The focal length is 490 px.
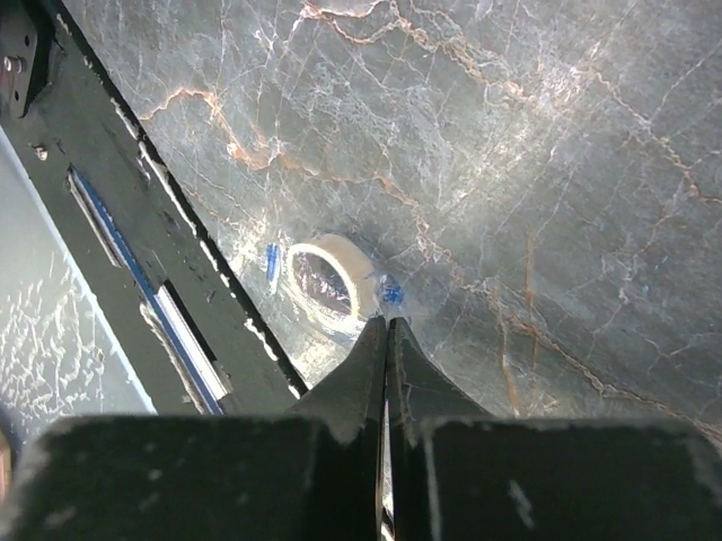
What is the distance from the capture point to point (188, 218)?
24.2 cm

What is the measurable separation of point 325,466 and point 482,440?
1.4 centimetres

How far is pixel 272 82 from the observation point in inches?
7.47

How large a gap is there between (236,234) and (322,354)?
6.7 cm

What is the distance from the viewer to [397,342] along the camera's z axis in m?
0.118

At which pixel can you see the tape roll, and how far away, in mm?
[328, 280], 177 mm

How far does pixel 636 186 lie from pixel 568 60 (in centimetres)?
3.7

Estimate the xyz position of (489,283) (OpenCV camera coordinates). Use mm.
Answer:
(40, 4, 148)

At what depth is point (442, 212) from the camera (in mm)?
153

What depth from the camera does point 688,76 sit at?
106mm

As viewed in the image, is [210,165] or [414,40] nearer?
[414,40]

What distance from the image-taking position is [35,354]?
16.03 inches

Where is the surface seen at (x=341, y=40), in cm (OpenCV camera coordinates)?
(-0.6, -7.8, 16.6)

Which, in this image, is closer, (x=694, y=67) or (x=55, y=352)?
(x=694, y=67)

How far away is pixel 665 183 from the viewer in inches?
4.45

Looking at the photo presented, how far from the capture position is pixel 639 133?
0.115 meters

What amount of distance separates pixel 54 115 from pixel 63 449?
338mm
